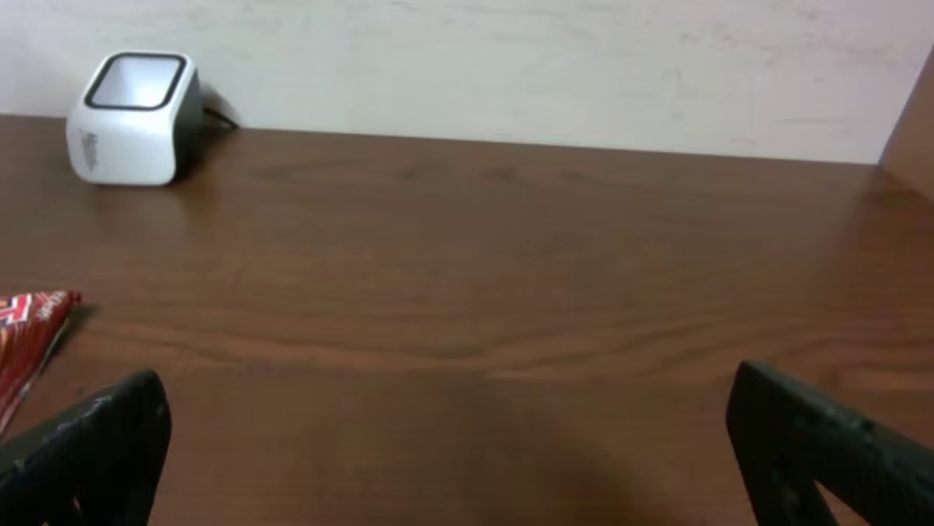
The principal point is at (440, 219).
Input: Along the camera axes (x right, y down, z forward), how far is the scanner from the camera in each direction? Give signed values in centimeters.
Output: (-25.2, -8.2, 44.8)
